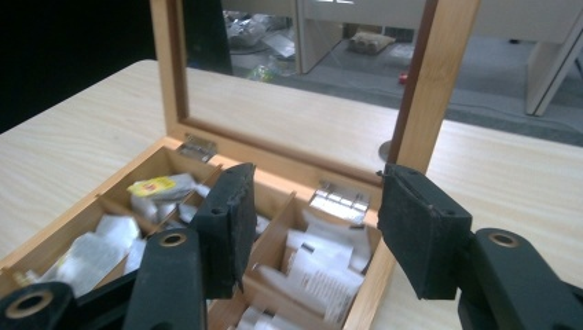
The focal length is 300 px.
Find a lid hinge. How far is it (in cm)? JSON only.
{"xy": [341, 201], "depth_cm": 20.9}
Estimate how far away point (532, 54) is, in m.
1.592
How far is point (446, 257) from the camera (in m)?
0.070
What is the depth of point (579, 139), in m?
1.181
